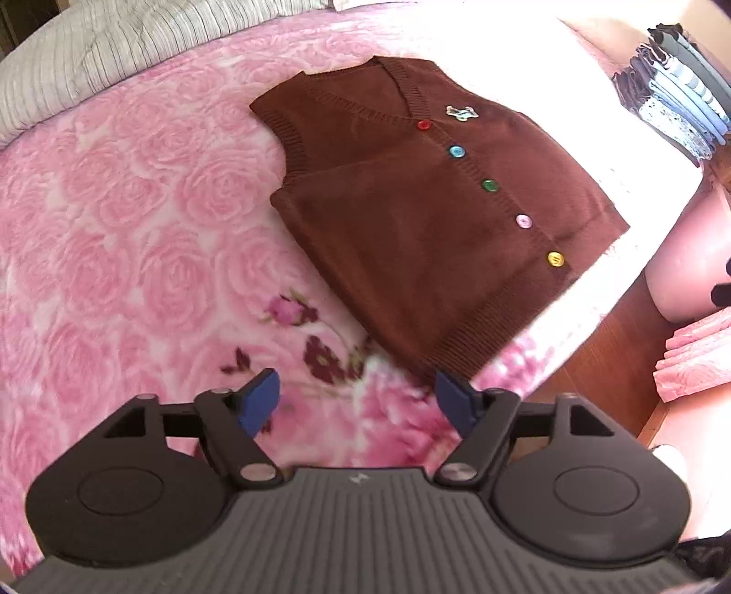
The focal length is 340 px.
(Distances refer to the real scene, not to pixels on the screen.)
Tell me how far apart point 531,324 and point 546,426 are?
0.294m

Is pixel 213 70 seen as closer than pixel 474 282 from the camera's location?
No

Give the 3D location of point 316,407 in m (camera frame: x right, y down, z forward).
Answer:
(-0.038, 0.097, 0.283)

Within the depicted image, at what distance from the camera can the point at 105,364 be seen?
24.2 cm

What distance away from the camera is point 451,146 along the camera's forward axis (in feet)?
1.377

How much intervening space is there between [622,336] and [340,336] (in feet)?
3.973

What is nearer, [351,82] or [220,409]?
[220,409]

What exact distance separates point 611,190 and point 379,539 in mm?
664

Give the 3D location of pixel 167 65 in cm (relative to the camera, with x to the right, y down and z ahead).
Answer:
(-36.7, -44.0, 46.3)

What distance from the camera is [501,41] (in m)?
0.673

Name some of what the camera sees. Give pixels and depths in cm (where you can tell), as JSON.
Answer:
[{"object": "striped grey quilt", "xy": [92, 60]}, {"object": "pink rose-patterned bedspread", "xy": [128, 220], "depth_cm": 31.2}]

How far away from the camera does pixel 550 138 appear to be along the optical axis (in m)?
0.471

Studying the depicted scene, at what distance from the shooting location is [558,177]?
0.431 metres

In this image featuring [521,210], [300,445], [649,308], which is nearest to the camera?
[300,445]

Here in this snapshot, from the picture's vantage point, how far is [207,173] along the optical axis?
375 mm

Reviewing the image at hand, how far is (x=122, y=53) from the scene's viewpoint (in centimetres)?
38.5

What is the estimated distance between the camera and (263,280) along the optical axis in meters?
0.326

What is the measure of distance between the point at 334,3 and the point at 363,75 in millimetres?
371
